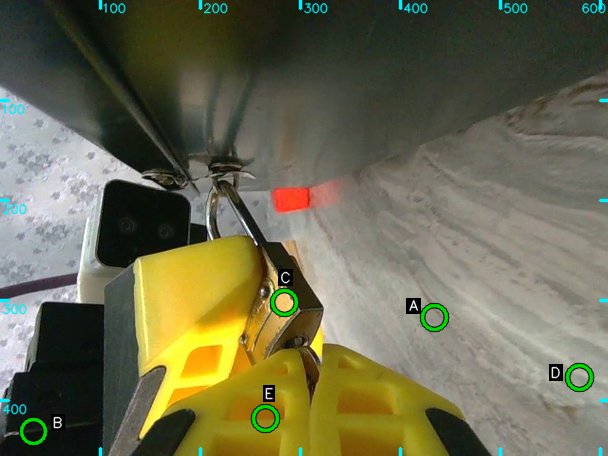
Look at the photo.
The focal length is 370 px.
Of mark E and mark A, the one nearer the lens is mark E.
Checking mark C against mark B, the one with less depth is mark C.
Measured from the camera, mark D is 0.091 meters away.
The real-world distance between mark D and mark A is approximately 0.065 meters.
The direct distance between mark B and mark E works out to 0.092 meters.
